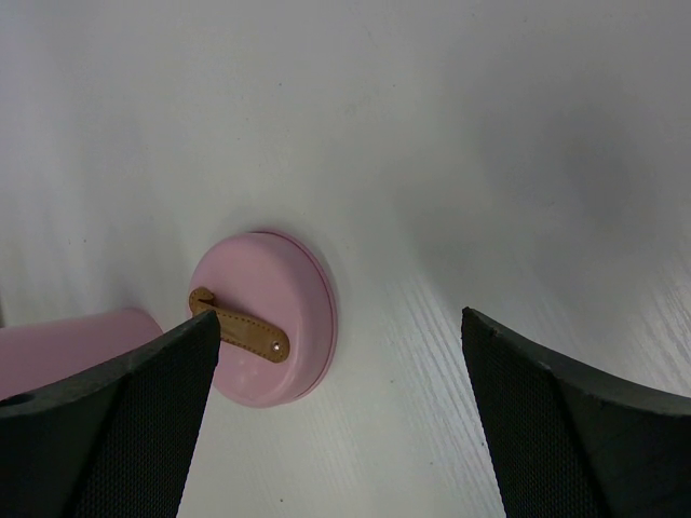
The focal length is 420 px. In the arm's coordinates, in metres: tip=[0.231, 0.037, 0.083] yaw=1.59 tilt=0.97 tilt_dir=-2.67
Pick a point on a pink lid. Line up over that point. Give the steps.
Pink lid: at (260, 274)
Spot straight below the gripper: (417, 298)
Gap right in the picture ≈ -0.082 m
Gap up in the picture ≈ 0.012 m
Picture right, in the arm's axes = (cos(yaw), sin(yaw)) = (cos(1.59), sin(1.59)) = (-0.019, 1.000)
Picture up, in the arm's axes = (-sin(yaw), cos(yaw)) = (-1.000, -0.019)
Move = gap right × picture right + gap up × picture up = -0.082 × (-0.019, 1.000) + 0.012 × (-1.000, -0.019) = (-0.010, -0.082) m
Target = tip + move = (0.231, 0.037) + (-0.010, -0.082) = (0.221, -0.045) m
Length of the move = √((-0.010)² + (-0.082)²) = 0.083 m
Lined up before the move (within 0.02 m)? 0.083 ≥ 0.02, so no
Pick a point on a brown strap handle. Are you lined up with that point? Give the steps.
Brown strap handle: at (245, 331)
Spot straight below the gripper: (417, 298)
Gap right in the picture ≈ -0.090 m
Gap up in the picture ≈ -0.020 m
Picture right, in the arm's axes = (cos(yaw), sin(yaw)) = (cos(1.59), sin(1.59)) = (-0.019, 1.000)
Picture up, in the arm's axes = (-sin(yaw), cos(yaw)) = (-1.000, -0.019)
Move = gap right × picture right + gap up × picture up = -0.090 × (-0.019, 1.000) + (-0.020) × (-1.000, -0.019) = (0.022, -0.090) m
Target = tip + move = (0.231, 0.037) + (0.022, -0.090) = (0.253, -0.053) m
Length of the move = √(0.022² + (-0.090)²) = 0.093 m
Lined up (within 0.02 m)? 0.093 ≥ 0.02, so no
